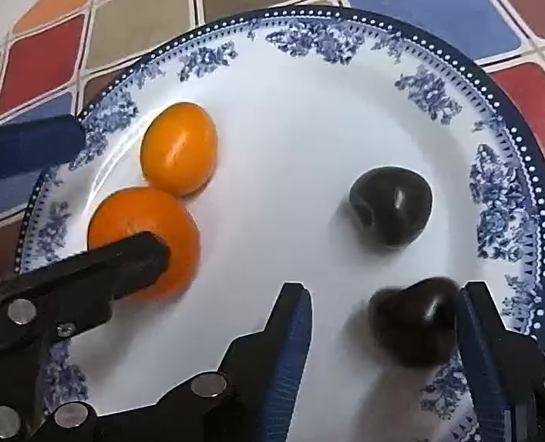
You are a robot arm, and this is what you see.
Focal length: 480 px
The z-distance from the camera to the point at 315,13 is 203 mm.
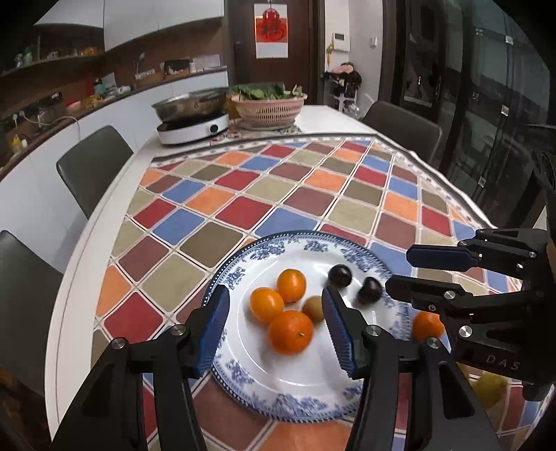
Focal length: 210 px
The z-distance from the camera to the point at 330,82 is 1655 mm.
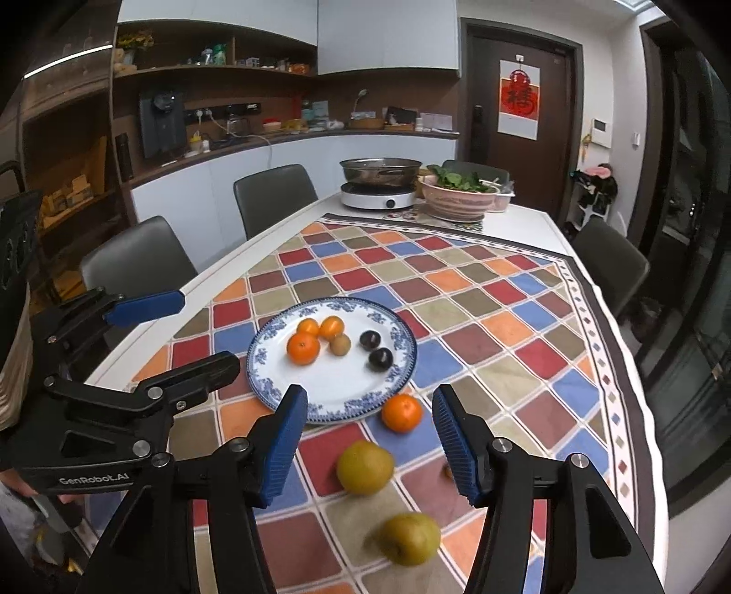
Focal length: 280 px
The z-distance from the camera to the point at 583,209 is 1485 mm.
